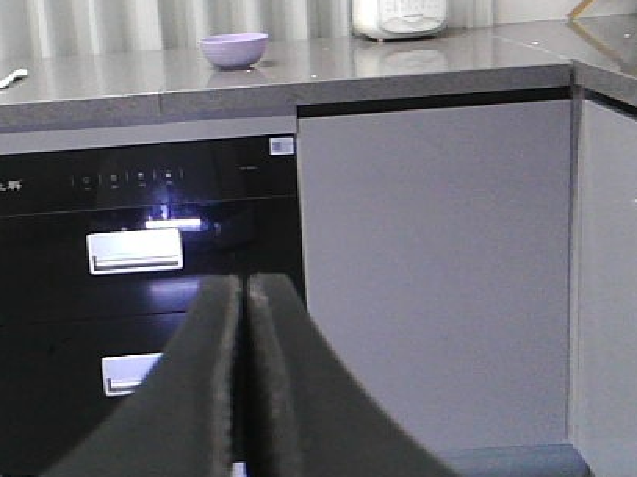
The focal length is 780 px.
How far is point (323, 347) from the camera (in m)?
0.095
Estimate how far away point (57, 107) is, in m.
1.295
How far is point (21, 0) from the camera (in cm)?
193.0
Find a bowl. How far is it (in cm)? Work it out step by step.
Position in the image: (227, 52)
Opposite edges: (202, 51), (263, 51)
Size in pixels = 263 - 202 = 61 px
Real size: about 11.5 cm
Distance from the camera = focal length * real size / size in pixels = 780 * 11.5 / 61 = 147.0 cm
